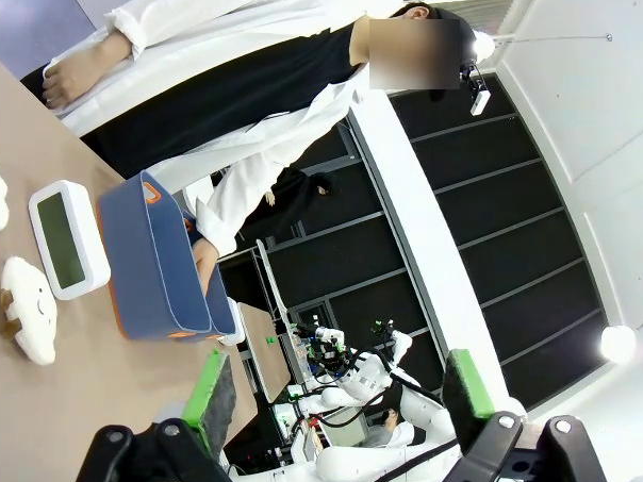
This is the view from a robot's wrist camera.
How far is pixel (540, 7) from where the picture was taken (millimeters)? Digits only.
3414
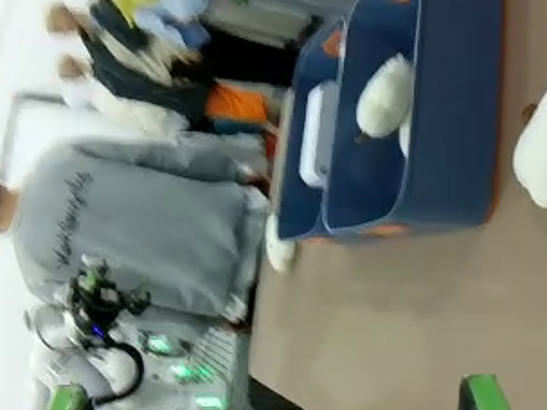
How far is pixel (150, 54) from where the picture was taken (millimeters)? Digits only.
3036
